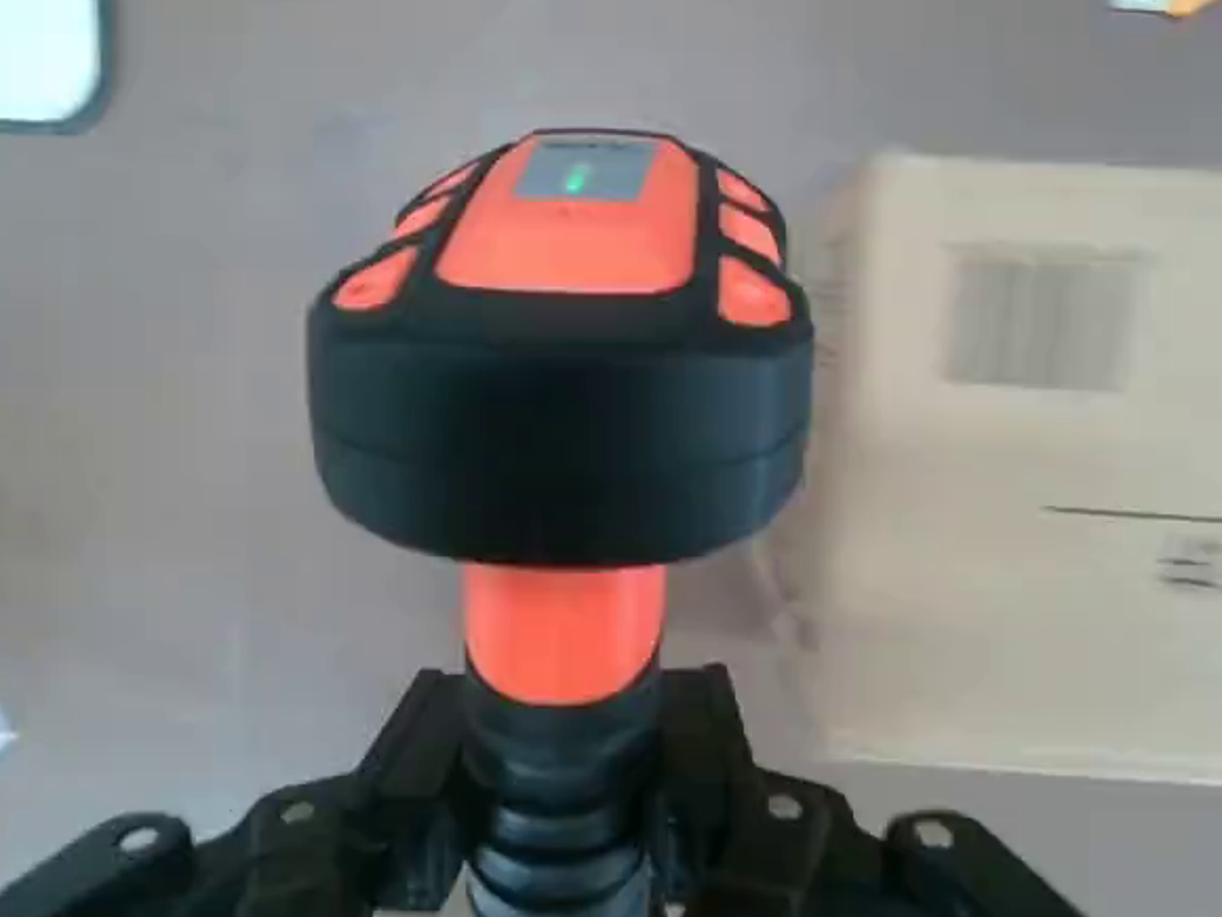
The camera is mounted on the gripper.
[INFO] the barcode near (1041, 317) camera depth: 10 inches
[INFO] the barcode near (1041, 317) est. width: 2 inches
